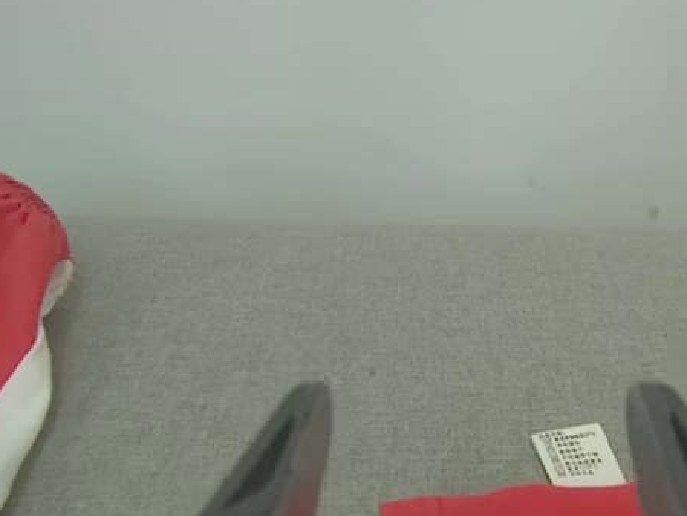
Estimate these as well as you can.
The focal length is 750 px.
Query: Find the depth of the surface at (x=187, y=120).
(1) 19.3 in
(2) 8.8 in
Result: (1) 19.3 in
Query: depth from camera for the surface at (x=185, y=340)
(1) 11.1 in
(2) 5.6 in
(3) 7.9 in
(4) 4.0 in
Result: (1) 11.1 in
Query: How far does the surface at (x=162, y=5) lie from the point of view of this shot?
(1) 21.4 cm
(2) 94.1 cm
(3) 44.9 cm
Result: (3) 44.9 cm
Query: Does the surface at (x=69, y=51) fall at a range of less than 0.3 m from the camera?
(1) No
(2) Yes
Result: (1) No
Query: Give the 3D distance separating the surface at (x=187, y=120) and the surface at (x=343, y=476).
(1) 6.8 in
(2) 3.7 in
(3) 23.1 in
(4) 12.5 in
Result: (4) 12.5 in
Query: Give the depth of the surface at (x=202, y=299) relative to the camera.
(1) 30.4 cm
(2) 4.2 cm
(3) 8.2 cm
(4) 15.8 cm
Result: (1) 30.4 cm
